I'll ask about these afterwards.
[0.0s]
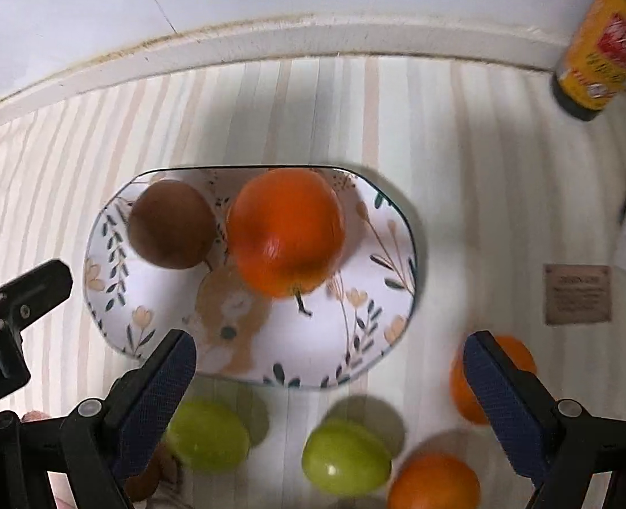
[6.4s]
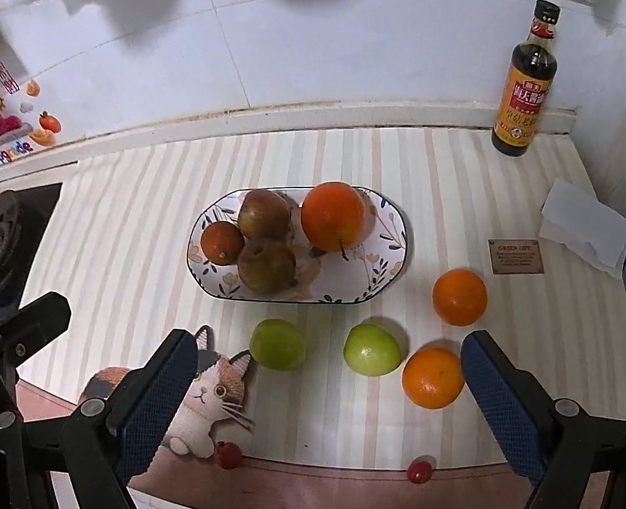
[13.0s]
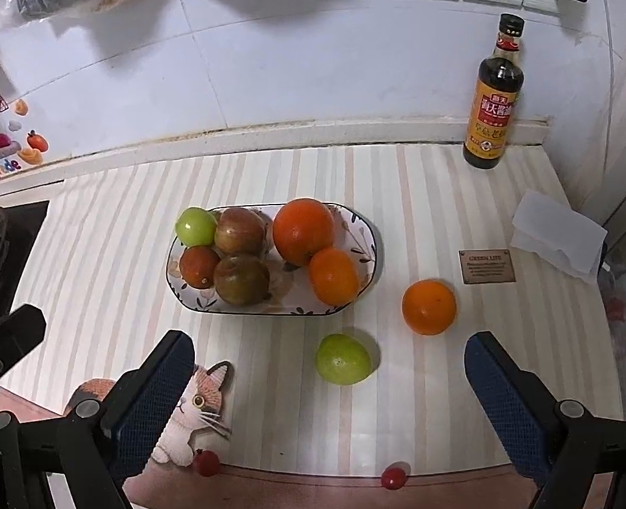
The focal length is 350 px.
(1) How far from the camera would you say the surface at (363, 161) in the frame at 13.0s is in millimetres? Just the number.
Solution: 526
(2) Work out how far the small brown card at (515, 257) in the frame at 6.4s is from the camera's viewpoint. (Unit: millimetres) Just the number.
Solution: 391
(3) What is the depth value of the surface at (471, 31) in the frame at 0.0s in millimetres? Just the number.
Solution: 249
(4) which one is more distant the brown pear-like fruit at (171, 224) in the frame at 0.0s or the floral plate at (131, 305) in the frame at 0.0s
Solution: floral plate
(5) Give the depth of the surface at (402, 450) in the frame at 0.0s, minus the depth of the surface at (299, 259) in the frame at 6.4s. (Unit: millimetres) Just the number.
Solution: -204
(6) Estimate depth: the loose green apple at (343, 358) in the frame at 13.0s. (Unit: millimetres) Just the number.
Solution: 340
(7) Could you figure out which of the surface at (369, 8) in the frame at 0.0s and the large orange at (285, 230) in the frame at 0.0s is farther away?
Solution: surface at (369, 8) in the frame at 0.0s
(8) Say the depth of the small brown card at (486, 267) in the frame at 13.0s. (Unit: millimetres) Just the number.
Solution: 413
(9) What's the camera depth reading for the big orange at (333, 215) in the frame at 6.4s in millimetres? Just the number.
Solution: 374
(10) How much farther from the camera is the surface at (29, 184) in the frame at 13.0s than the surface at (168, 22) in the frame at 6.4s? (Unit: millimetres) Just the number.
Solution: 269
